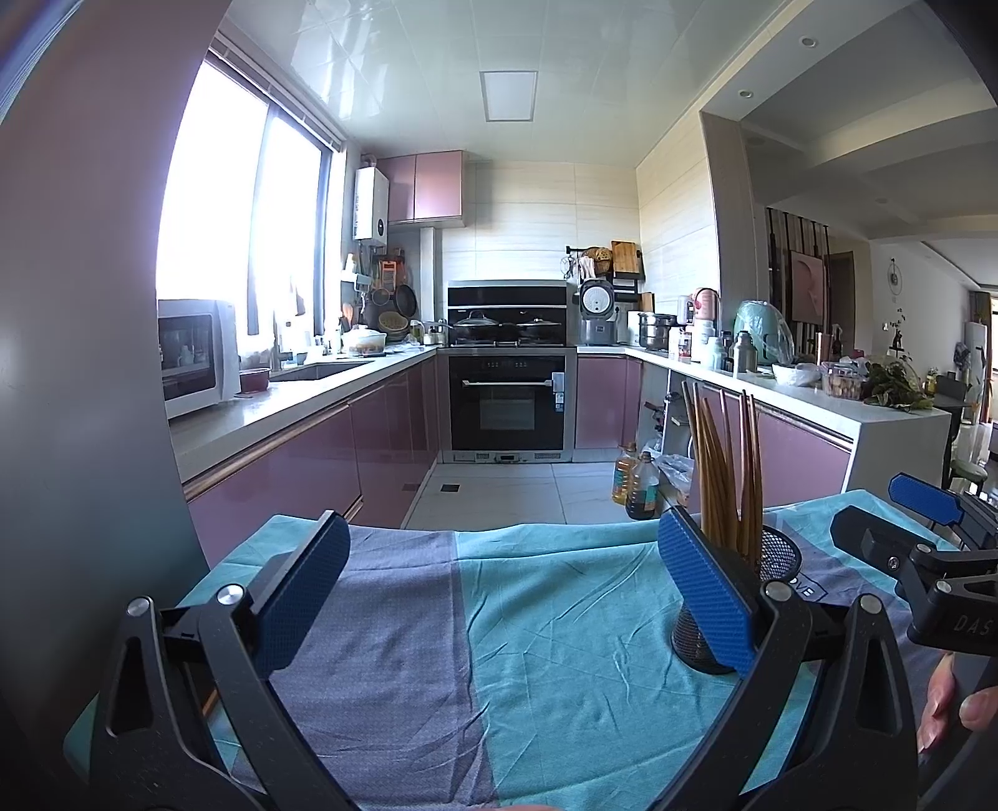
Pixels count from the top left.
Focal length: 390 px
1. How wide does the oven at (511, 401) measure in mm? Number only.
809
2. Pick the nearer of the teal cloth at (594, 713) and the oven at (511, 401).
teal cloth
